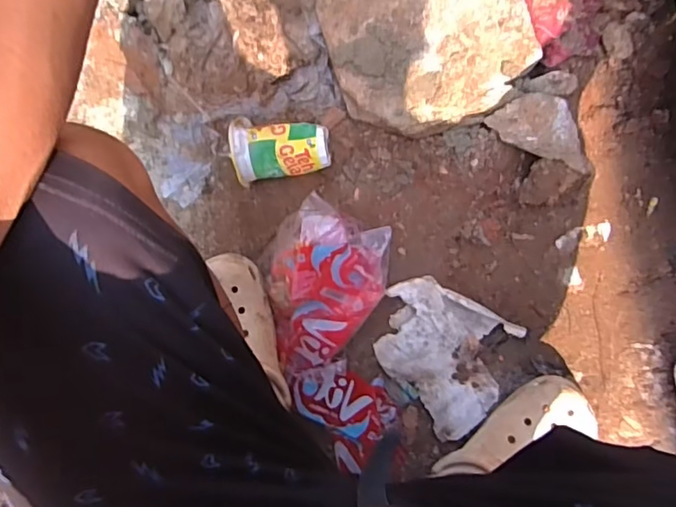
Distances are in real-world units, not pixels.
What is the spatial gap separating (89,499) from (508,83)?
48.6 centimetres

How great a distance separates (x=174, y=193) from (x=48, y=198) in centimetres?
40.3

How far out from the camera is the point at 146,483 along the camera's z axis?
30.5 centimetres

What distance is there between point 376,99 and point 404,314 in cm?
23.1

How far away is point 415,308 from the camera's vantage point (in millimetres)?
594

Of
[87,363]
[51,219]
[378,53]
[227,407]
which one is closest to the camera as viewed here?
[51,219]

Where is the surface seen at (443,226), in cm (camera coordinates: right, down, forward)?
(11.7, -3.0, 60.4)

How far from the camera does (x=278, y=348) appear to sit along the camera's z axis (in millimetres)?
608

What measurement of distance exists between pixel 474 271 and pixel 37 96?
487 millimetres

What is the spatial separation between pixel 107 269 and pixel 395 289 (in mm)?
393

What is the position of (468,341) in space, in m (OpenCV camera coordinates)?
(0.144, 0.097, 0.602)

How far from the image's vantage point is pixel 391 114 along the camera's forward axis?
538 millimetres

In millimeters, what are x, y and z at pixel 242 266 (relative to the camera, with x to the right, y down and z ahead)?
(-101, 14, 586)

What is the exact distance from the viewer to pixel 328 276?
54.8cm

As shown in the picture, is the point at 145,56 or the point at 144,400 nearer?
the point at 144,400

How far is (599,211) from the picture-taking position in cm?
59.7

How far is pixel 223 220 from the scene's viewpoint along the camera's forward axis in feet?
2.017

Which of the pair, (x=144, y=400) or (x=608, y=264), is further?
(x=608, y=264)

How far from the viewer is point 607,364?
1.914 feet

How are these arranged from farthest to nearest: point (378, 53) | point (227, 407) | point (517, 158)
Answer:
point (517, 158)
point (378, 53)
point (227, 407)

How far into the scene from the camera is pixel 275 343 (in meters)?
0.590

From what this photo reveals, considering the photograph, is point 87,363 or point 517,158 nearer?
point 87,363

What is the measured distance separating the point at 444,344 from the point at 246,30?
1.285 feet
